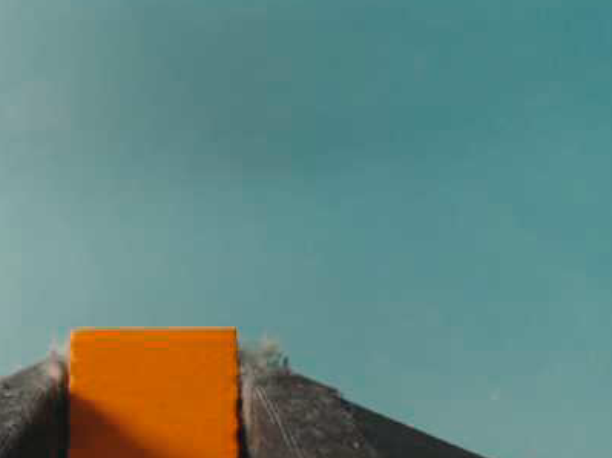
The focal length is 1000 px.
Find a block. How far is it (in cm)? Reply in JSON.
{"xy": [151, 406], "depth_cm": 14.1}
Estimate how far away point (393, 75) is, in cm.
37.8
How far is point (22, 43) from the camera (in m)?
0.393
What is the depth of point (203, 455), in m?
0.139
